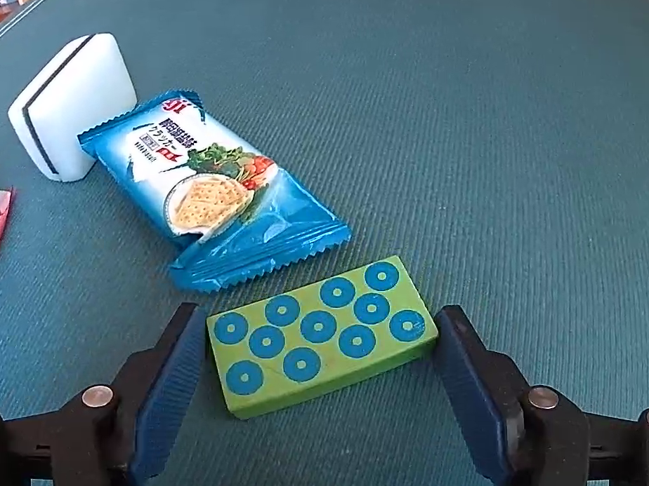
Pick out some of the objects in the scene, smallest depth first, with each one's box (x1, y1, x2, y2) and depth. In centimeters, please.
1. blue snack packet: [79, 90, 351, 292]; 13.3 cm
2. white eraser: [8, 34, 137, 182]; 16.8 cm

